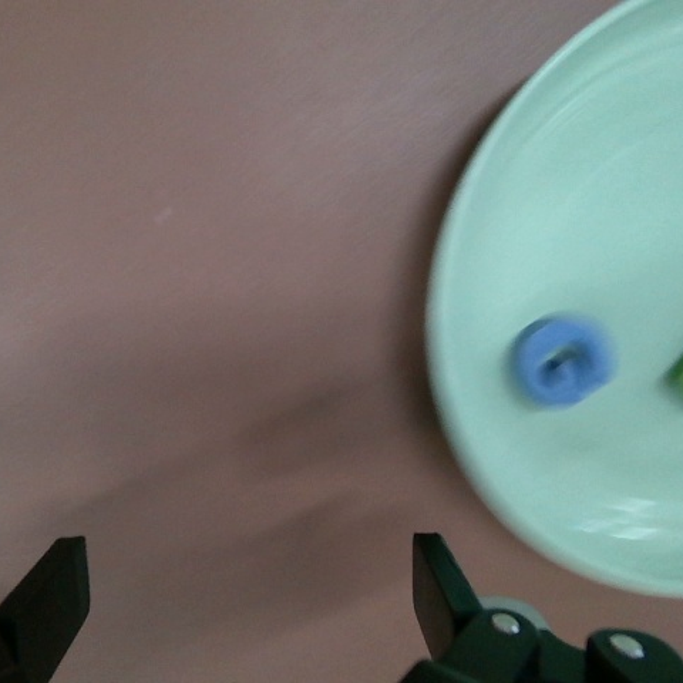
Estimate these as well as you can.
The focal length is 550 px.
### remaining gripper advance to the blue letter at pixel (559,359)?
1.3 in

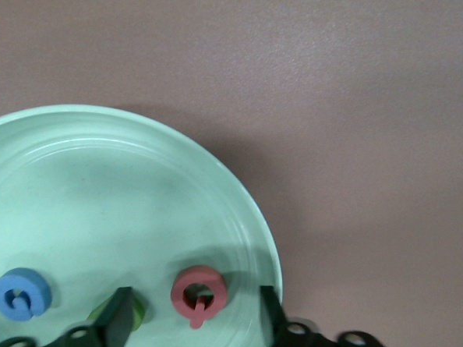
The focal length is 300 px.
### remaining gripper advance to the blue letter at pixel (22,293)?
0.7 in

